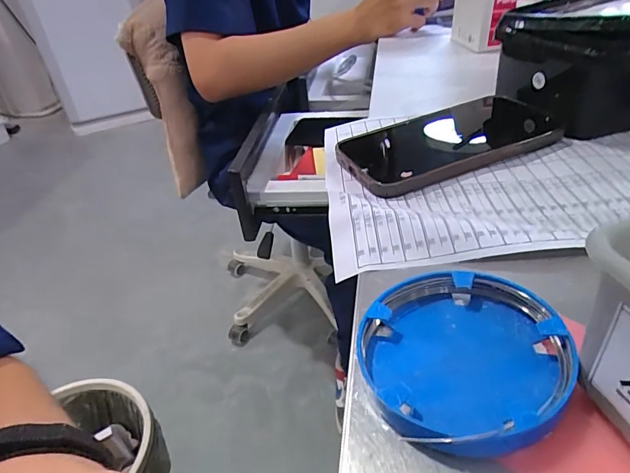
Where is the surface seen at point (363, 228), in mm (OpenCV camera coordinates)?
(28, -5, 253)

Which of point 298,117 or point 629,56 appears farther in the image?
point 298,117

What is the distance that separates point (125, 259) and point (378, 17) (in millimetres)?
1617

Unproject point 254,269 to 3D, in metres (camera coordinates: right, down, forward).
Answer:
(-0.207, 0.113, 1.481)

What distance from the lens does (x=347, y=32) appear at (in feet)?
2.05

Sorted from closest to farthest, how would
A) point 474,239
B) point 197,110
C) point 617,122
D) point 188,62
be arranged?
point 474,239 → point 617,122 → point 188,62 → point 197,110

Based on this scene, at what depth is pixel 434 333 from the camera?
0.619 feet

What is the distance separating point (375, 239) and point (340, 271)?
0.03 metres

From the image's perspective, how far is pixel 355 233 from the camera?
9.89 inches

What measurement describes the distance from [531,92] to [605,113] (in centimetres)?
5.5

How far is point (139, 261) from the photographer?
186.6cm

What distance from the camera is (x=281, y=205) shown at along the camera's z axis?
58.6cm

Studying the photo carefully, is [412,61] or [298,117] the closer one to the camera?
[412,61]

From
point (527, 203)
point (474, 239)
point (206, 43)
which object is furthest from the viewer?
point (206, 43)

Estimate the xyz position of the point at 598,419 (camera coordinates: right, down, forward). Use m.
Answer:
(0.099, 0.064, 0.151)

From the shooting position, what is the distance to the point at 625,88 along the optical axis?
316 millimetres

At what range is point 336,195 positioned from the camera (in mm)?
284

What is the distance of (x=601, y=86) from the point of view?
1.011 feet

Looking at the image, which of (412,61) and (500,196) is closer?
(500,196)

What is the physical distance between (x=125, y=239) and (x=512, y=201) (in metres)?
1.85

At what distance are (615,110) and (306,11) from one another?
0.84m

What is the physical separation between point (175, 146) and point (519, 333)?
94.8 cm

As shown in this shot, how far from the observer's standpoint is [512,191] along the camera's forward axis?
0.28 meters
